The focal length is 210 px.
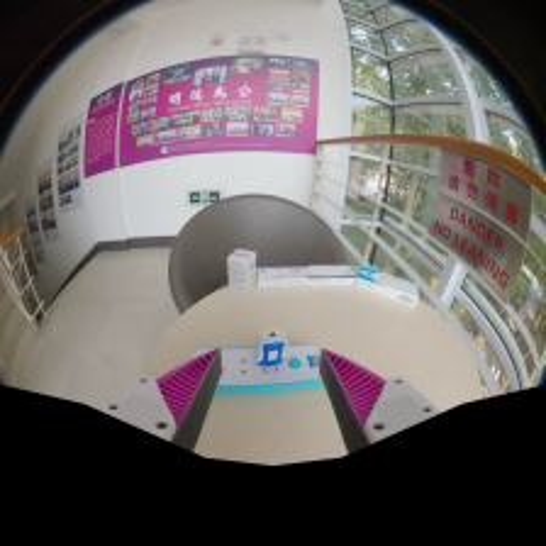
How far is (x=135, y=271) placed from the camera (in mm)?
1850

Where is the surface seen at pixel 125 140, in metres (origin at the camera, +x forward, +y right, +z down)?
(1.569, -1.662, -1.484)

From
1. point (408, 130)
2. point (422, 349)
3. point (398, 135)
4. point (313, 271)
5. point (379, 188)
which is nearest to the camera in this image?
point (422, 349)

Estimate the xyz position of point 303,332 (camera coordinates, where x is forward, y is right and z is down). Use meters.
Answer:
(0.344, 0.050, 0.101)

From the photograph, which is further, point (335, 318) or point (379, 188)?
point (379, 188)

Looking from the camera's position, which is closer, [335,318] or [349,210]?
[335,318]

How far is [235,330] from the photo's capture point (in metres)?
0.34

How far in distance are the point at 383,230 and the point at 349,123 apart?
1388 mm

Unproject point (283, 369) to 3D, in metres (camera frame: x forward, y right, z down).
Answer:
(0.249, 0.013, 0.122)

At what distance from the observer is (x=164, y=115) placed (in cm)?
152.0

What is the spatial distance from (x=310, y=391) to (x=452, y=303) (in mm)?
1751

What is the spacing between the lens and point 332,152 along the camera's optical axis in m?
1.91

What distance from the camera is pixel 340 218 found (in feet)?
7.48

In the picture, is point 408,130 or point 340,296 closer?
point 340,296

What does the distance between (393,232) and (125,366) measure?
2825 mm

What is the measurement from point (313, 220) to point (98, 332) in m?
1.67

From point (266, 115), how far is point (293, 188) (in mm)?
839

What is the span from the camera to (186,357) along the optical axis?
11.11 inches

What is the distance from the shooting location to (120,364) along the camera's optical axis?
3.123ft

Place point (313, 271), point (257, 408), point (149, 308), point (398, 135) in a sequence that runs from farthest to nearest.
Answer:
1. point (149, 308)
2. point (398, 135)
3. point (313, 271)
4. point (257, 408)

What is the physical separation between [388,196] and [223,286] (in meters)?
2.27

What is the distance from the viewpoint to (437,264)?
1.54 m

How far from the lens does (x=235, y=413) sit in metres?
0.21
